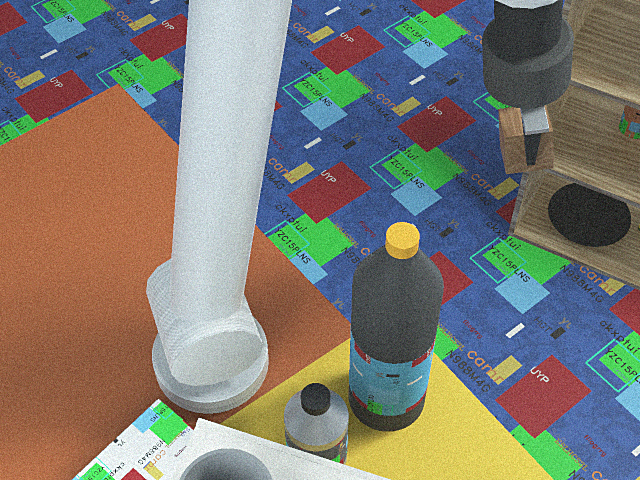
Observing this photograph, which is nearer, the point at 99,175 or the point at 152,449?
the point at 152,449

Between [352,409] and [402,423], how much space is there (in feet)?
0.20

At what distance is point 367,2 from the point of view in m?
2.90

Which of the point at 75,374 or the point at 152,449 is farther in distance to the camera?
the point at 75,374

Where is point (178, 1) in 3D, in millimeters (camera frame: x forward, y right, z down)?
(2908, -415, -700)

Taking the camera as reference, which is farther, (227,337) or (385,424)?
(385,424)

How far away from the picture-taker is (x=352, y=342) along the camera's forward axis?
3.342 ft

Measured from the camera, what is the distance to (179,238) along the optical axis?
949mm

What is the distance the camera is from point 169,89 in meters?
2.69

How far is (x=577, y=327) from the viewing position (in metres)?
2.24

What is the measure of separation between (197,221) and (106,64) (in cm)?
196.2

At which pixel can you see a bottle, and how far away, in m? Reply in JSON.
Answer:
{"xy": [317, 423], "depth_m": 0.994}

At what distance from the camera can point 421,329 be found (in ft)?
3.11

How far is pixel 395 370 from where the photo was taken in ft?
3.29

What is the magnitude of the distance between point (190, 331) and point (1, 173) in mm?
476

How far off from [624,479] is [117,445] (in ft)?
4.33

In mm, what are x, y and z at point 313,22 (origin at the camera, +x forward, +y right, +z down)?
(2850, -19, -625)

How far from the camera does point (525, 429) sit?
209.1cm
